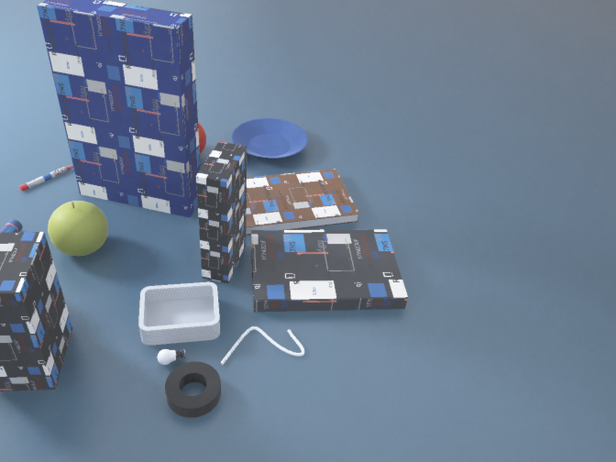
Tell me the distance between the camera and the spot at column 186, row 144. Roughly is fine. That's 839 mm.
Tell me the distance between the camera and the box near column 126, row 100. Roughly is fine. That's 807 mm.
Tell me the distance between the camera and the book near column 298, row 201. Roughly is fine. That's 953 mm.
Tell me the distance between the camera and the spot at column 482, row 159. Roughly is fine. That's 1135 mm.
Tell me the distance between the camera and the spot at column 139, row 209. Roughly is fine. That's 931 mm.
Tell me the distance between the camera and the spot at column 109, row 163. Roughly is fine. That's 890 mm.
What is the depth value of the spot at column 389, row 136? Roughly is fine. I'd estimate 1176 mm.
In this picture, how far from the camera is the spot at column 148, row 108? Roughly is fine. It's about 808 mm away.
